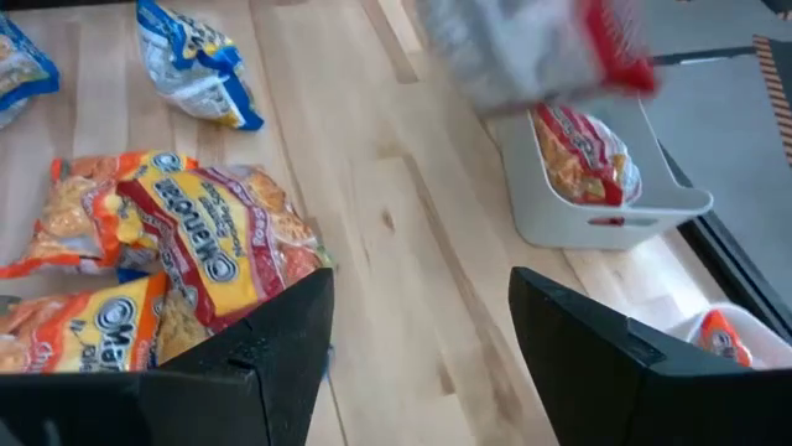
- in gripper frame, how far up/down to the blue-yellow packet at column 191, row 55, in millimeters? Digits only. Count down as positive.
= -69
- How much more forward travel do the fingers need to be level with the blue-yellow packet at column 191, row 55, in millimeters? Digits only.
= 285
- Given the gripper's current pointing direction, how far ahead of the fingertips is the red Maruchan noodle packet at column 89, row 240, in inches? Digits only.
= 6.5
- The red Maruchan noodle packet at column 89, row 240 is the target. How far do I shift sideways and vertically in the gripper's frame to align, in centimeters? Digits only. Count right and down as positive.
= -22.6, 5.6
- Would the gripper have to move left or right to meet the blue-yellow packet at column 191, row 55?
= left
